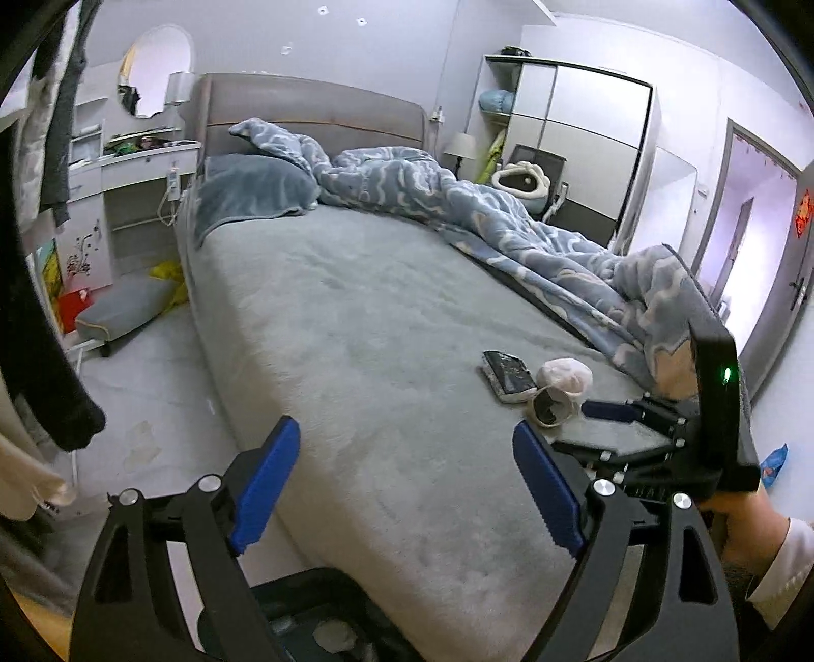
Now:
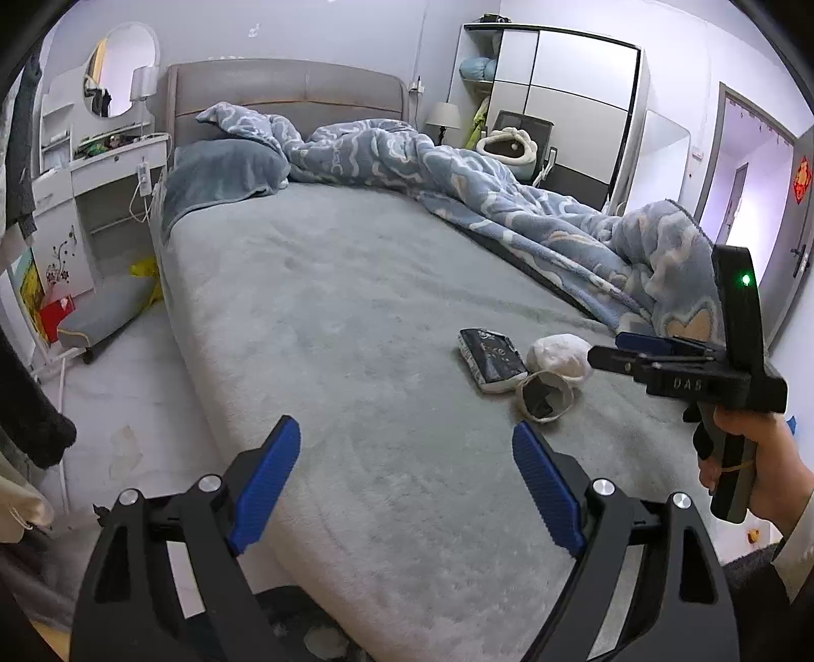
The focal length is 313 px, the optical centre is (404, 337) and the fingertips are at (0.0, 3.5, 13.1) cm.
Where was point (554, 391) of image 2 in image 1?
[557, 403]
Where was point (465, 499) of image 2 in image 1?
[484, 489]
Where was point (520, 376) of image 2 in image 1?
[531, 390]
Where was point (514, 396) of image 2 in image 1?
[526, 406]
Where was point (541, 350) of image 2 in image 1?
[548, 370]
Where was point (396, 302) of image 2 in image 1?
[428, 325]
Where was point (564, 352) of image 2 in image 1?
[567, 372]
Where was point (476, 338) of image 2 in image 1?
[497, 359]
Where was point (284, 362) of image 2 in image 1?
[337, 369]
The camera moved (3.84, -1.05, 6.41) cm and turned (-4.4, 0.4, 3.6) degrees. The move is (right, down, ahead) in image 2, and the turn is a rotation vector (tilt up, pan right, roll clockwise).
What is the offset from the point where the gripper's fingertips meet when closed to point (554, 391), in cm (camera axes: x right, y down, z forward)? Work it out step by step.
Match in image 1: (557, 403)
Lens distortion: too large to triangulate
Estimated depth ~ 25.4 cm
Right of the camera ~ 13.4 cm
Down from the camera ~ 4.8 cm
Offset = (right, down, depth) - fingertips = (13.4, 4.8, 25.4) - (0.0, 3.5, 13.1) = (13.4, 1.3, 12.3) cm
Between the fingers? no
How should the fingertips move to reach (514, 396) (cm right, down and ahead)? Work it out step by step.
Match in image 1: (526, 406)
Lens distortion: too large to triangulate
Estimated depth ~ 27.7 cm
Right of the camera ~ 10.3 cm
Down from the camera ~ 5.5 cm
Offset = (right, down, depth) - fingertips = (10.3, 5.5, 27.7) - (0.0, 3.5, 13.1) = (10.3, 2.0, 14.6) cm
Between the fingers? no
